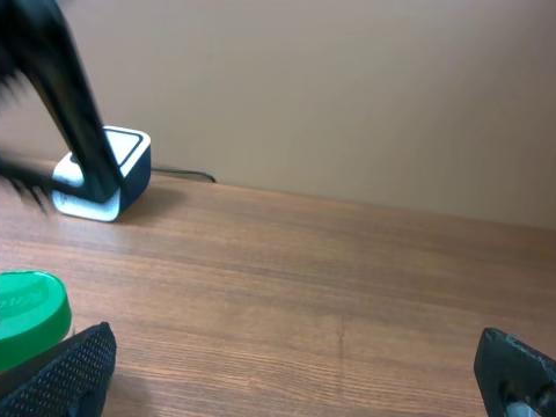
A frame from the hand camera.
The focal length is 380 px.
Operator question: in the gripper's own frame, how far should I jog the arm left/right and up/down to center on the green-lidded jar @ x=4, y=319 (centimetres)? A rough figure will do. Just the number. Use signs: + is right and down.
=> [-17, 8]
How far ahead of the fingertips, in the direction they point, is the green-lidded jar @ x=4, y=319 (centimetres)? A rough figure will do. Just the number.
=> 9
